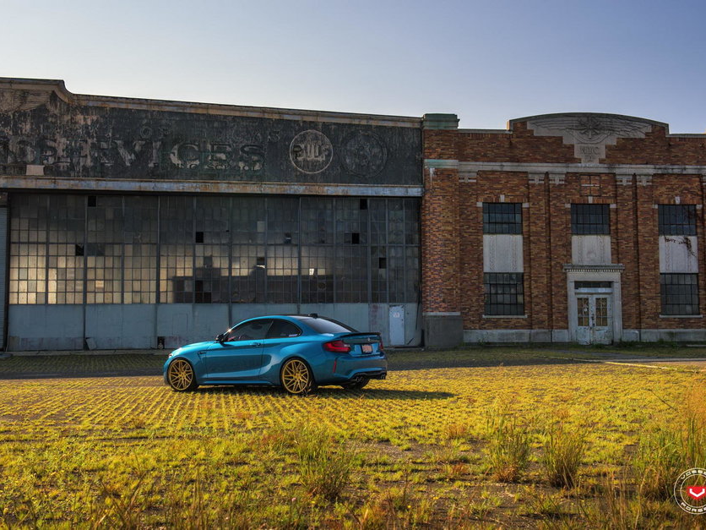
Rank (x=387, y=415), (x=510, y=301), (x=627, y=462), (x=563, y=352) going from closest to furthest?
(x=627, y=462), (x=387, y=415), (x=563, y=352), (x=510, y=301)

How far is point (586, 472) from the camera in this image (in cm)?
581

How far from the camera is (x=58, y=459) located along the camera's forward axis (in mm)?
5964

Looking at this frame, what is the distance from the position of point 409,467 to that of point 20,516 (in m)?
3.09

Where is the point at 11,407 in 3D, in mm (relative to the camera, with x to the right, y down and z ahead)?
(-5097, 2129, 10001)

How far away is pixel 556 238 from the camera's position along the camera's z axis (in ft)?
98.3

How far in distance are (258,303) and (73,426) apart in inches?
763

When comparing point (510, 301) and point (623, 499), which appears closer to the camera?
point (623, 499)

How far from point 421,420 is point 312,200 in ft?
66.6

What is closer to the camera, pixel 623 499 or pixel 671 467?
pixel 623 499

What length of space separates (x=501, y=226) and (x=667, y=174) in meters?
8.12

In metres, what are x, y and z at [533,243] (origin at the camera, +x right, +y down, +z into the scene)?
(7.90, -0.96, 29.84)

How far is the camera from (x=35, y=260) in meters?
26.1

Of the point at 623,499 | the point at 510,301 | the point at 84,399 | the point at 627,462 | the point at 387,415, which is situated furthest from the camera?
the point at 510,301

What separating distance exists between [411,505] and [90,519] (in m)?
2.11

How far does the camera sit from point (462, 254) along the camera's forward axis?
96.2 feet

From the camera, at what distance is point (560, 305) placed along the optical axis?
29734mm

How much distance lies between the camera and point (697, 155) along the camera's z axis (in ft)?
102

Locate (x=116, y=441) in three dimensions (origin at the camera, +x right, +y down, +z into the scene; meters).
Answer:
(-2.48, 1.84, 7.03)

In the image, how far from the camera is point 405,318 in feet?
94.0

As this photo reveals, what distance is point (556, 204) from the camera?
30.1 m

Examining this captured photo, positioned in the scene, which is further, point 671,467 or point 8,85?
point 8,85

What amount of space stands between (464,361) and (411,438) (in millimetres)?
13815
